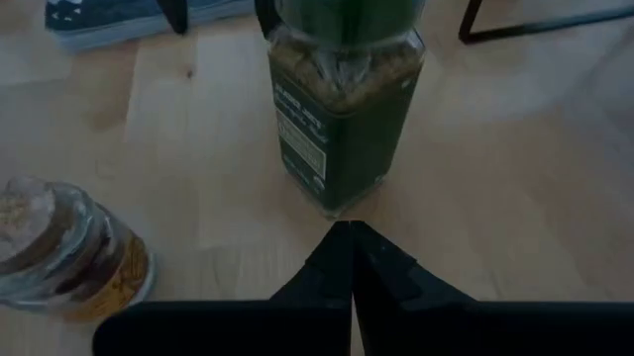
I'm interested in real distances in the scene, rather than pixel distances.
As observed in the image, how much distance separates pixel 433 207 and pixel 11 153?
238 mm

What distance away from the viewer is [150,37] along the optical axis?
0.809 ft

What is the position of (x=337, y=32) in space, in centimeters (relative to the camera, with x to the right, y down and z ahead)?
(0.5, -4.3, 9.4)

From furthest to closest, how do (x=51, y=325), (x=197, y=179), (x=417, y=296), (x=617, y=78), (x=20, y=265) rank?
(x=617, y=78) → (x=197, y=179) → (x=51, y=325) → (x=20, y=265) → (x=417, y=296)

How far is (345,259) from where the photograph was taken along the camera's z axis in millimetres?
76

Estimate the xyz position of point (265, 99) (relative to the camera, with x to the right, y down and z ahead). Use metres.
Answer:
(-0.036, -0.053, 0.211)

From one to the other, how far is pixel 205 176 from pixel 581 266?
194 mm

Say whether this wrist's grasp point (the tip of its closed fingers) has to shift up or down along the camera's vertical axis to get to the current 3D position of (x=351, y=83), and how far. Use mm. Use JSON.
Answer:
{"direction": "up", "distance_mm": 49}

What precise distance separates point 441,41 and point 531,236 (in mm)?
164

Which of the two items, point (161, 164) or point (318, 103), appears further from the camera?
point (161, 164)

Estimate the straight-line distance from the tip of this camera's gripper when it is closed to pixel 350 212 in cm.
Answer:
5.7

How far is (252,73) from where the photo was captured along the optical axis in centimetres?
22.4

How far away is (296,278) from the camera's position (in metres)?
0.067

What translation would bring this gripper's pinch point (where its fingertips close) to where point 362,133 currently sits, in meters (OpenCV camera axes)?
(0.005, -0.035, 0.010)

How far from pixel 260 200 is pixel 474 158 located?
0.408 ft

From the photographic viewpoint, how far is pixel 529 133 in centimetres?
19.9

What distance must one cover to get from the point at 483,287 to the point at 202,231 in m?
0.135

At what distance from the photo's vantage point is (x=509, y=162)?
0.609ft

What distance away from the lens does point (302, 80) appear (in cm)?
10.5

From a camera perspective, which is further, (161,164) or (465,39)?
(465,39)

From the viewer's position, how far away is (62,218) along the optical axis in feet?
0.328

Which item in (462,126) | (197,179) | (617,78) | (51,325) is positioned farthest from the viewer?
(617,78)

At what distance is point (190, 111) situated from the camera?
20.3 cm

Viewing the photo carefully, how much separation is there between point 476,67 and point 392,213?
0.142 meters

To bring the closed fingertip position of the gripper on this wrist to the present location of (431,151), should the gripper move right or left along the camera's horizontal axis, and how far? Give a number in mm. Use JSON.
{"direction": "right", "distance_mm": 55}

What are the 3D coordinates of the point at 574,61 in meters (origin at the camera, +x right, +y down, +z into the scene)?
(0.191, -0.089, 0.241)

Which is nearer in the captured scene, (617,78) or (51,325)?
(51,325)
